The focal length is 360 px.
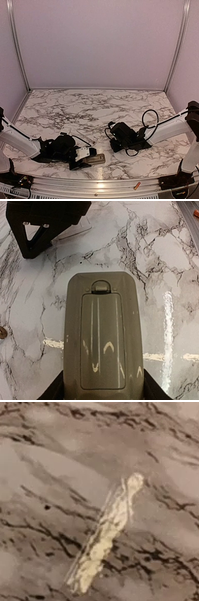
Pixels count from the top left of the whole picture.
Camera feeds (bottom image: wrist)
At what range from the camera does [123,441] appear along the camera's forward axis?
120 mm

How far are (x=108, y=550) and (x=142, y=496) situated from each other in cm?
2.1

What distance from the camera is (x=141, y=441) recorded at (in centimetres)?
12.1

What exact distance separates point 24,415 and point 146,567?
65mm

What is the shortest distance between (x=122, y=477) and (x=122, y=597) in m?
0.038

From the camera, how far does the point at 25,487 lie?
0.111 m

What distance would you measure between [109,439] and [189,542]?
43 millimetres

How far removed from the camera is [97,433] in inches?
4.72

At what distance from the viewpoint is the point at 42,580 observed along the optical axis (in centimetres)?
10.2

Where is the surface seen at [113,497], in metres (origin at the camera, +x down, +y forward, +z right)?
(-0.001, 0.113, 0.005)

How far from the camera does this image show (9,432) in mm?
117

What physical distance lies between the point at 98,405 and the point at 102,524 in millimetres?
43

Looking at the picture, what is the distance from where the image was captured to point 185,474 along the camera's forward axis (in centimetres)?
11.8

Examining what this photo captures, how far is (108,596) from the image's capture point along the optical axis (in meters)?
0.103

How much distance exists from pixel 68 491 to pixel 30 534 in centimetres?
1.8

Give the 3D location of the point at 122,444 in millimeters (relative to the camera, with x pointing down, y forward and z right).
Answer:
(-19, 120, 8)

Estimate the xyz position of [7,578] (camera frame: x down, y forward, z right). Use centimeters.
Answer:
(2.3, 10.1, -2.7)

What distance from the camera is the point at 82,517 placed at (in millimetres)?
110
